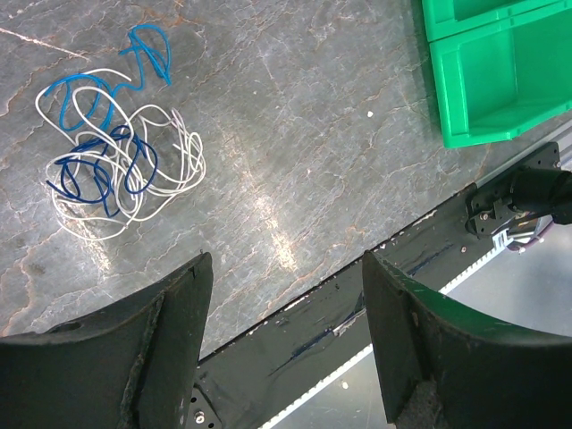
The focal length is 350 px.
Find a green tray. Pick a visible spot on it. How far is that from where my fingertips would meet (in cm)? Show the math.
Where the fingertips would meet: at (286, 261), depth: about 14.9 cm
Green tray: at (503, 71), depth: about 46.5 cm
Forward = object depth - fingertip depth = 46.5 - 14.9 = 31.6 cm
Right of the fingertips: about 28.6 cm
Down from the fingertips: about -21.2 cm
Straight-line distance = sqrt(forward^2 + right^2 + down^2) = sqrt(31.6^2 + 28.6^2 + (-21.2)^2) = 47.6 cm
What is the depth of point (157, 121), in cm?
30.4
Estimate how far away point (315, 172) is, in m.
0.378
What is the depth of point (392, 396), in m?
0.104
